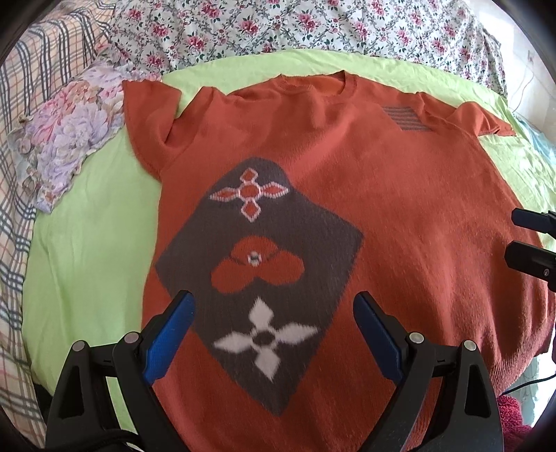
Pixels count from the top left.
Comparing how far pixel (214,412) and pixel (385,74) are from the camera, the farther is pixel (385,74).
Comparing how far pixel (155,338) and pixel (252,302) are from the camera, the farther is pixel (252,302).
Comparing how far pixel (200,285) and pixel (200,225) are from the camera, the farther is pixel (200,225).
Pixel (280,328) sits 13.9 cm from the camera.
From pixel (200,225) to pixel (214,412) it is 15.5 cm.
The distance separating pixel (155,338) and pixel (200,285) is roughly 9.0 cm.
